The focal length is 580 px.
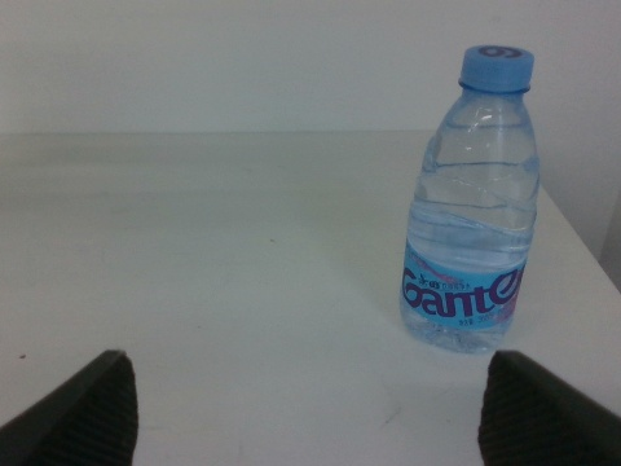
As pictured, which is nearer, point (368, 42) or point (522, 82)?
point (522, 82)

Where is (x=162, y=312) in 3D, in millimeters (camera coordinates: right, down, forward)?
(-95, 51, 371)

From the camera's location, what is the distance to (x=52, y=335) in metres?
0.350

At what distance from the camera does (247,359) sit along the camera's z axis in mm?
338

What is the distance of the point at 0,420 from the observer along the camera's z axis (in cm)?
29.6

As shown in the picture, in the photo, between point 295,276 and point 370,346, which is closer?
point 370,346

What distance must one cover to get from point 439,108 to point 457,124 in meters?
0.364

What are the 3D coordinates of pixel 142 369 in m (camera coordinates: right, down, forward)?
(-0.095, 0.077, 0.328)

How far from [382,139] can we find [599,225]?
29.4 centimetres

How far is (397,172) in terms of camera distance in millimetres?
560

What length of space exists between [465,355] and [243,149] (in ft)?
1.099

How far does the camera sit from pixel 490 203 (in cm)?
29.3

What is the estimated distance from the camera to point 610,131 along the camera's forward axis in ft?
2.139

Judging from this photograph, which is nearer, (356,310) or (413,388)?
(413,388)

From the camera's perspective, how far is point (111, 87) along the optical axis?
607mm

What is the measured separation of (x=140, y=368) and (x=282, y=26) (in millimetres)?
386

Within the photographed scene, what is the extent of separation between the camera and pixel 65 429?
8.3 cm
